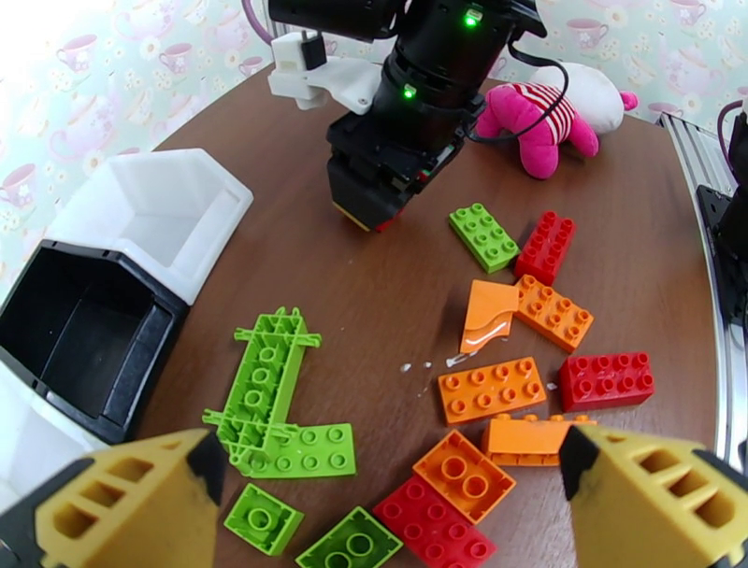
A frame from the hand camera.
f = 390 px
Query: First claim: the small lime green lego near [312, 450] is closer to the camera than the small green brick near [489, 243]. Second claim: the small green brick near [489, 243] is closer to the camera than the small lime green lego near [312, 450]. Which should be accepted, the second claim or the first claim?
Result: the first claim
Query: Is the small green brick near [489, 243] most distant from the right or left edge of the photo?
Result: left
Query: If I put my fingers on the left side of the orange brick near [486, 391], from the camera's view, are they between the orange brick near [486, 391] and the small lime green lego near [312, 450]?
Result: yes
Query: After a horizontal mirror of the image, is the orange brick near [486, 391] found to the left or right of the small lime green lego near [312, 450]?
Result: left
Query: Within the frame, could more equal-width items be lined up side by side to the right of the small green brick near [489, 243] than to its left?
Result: no
